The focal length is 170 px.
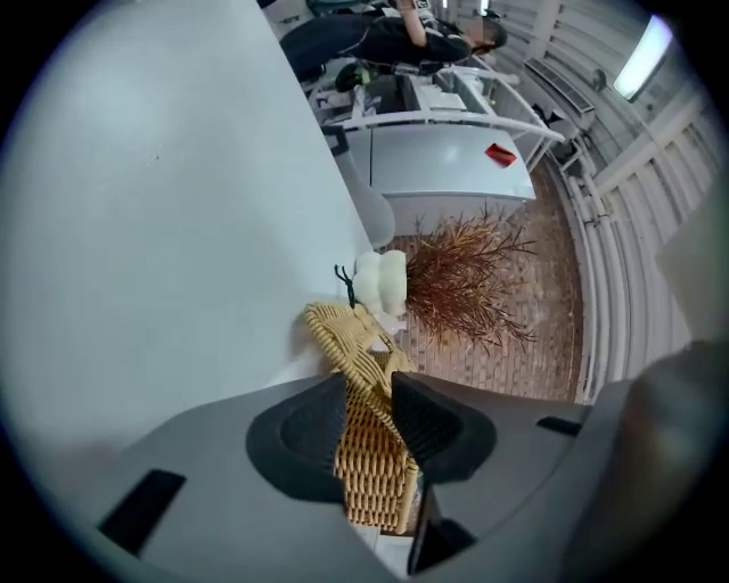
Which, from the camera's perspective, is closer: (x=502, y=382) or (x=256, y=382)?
(x=256, y=382)

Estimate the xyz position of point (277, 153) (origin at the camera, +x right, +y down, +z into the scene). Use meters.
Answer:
(-0.063, -0.095, 0.094)

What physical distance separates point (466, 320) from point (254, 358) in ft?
0.731

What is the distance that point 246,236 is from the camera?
0.268 feet

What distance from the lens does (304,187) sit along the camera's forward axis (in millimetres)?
132

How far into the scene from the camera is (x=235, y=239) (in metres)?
0.075

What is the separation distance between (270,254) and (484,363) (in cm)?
147.4

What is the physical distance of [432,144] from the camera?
0.719 m

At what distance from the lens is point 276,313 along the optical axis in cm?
10.8

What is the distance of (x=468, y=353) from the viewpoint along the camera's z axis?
1115 millimetres

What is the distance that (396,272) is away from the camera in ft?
0.801

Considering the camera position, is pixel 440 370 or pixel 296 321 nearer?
pixel 296 321

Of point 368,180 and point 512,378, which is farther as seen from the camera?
point 512,378

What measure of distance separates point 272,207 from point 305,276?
6.2cm

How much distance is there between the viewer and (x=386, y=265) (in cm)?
25.4

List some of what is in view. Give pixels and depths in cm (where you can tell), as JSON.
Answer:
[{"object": "white cabinet", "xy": [445, 171], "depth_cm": 69.4}, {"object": "wicker box", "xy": [375, 479]}]

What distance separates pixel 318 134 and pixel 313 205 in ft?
0.271

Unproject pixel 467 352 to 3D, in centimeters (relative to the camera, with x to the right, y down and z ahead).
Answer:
(73.7, 46.5, 111.7)
